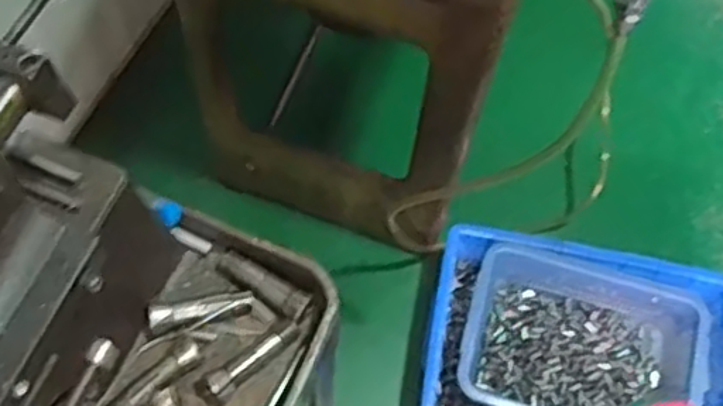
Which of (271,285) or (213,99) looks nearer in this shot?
(271,285)

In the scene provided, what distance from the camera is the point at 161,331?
61.0cm

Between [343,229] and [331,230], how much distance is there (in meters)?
0.021

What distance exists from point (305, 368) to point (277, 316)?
53 millimetres

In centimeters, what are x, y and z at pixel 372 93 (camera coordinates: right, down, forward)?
(1.6, -17.1, 134.7)

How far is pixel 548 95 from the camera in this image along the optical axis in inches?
60.07

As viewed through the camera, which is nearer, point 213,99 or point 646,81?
point 213,99

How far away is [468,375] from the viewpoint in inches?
48.21

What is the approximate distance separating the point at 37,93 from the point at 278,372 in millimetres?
274

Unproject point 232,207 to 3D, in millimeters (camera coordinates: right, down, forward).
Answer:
(-205, 8, 1356)

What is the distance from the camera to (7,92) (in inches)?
16.98

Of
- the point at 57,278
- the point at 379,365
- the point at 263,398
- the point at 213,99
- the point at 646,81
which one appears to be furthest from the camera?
the point at 646,81

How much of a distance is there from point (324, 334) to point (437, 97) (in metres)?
0.438

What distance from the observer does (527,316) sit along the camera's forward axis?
1.287m

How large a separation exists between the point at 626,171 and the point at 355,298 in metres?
0.495

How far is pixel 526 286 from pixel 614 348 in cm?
14.7

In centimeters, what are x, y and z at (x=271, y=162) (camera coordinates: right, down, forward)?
(-13.6, -6.1, 129.9)

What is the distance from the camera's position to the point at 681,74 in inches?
61.11

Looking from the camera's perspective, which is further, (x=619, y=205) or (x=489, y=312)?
(x=619, y=205)

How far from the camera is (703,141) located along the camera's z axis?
150.5cm

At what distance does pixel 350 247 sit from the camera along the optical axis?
138.9 cm

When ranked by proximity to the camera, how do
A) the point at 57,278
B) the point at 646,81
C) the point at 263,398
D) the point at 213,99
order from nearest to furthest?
the point at 57,278 < the point at 263,398 < the point at 213,99 < the point at 646,81

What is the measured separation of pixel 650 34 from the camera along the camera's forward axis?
1561mm
